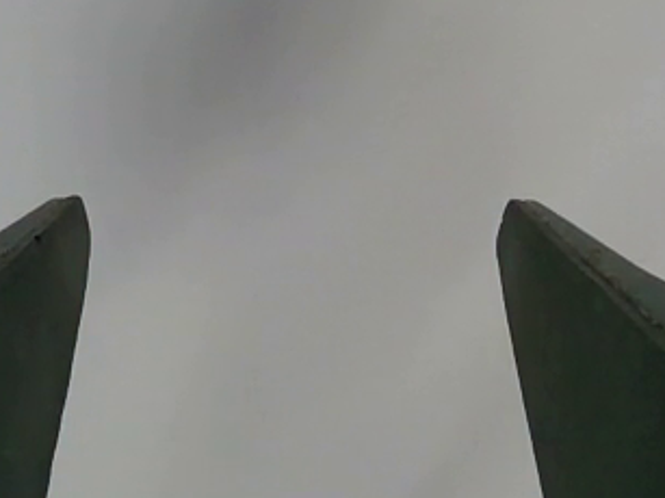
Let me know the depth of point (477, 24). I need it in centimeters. approximately 30.8 centimeters
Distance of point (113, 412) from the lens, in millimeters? approximately 305 millimeters
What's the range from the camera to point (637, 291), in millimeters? approximately 102 millimeters
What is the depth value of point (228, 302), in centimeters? approximately 30.7 centimeters
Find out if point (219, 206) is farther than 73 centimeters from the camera no
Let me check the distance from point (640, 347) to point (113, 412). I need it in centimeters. approximately 24.7 centimeters
